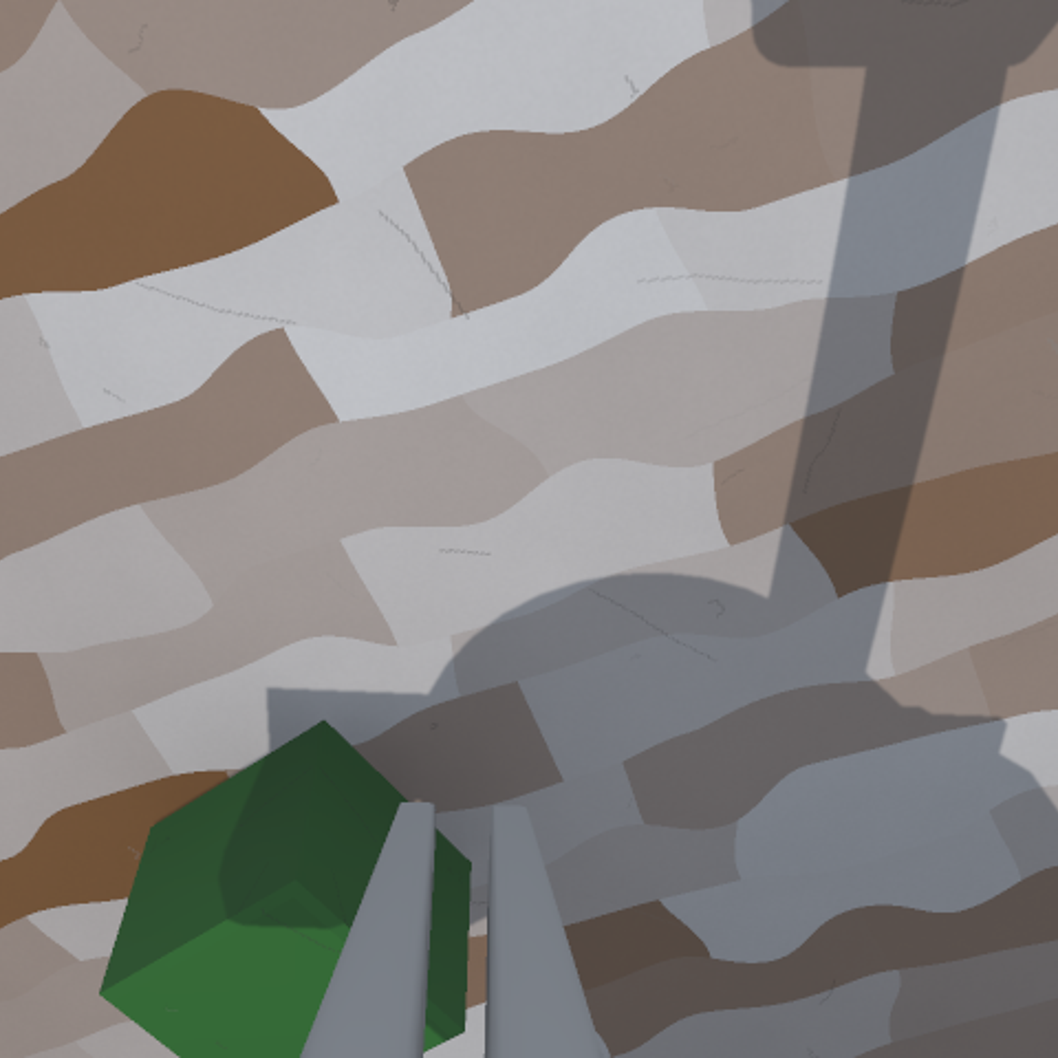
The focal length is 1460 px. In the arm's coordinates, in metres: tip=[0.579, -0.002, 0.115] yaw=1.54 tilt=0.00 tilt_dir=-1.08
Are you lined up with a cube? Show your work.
Cube: pixel (272, 907)
Where the gripper would land: (472, 608)
Offset right in the image ≈ -0.024 m
Offset up in the image ≈ -0.025 m
Image right, in the arm's axes = (cos(yaw), sin(yaw)) = (cos(1.54), sin(1.54)) = (0.031, 1.000)
Image up, in the arm's axes = (-sin(yaw), cos(yaw)) = (-1.000, 0.031)
Move = offset right × image right + offset up × image up = -0.024 × (0.031, 1.000) + (-0.025) × (-1.000, 0.031) = (0.024, -0.025) m
Target = tip + move = (0.579, -0.002) + (0.024, -0.025) = (0.603, -0.027) m
Distance to move = √(0.024² + (-0.025)²) = 0.035 m
Lined up (within 0.02 m)? 0.035 ≥ 0.02, so no
